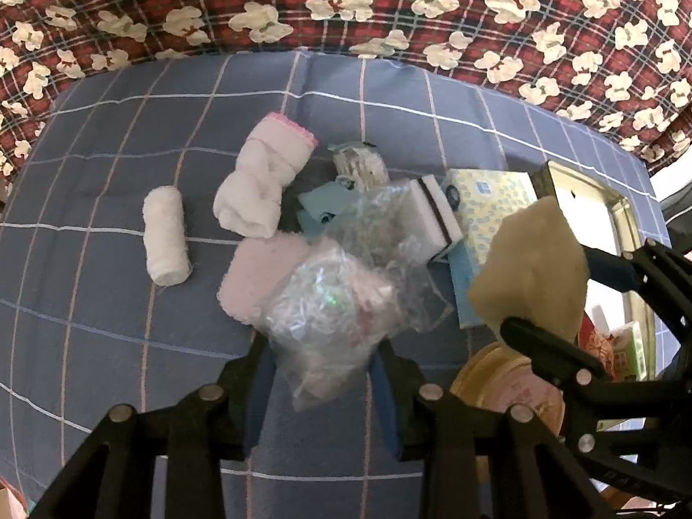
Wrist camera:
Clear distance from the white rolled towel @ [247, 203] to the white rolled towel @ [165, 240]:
3.3 centimetres
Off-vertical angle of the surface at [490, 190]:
86°
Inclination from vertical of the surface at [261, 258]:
88°
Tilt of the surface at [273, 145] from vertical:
63°
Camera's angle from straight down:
21°
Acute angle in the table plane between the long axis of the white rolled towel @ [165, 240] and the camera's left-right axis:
72°
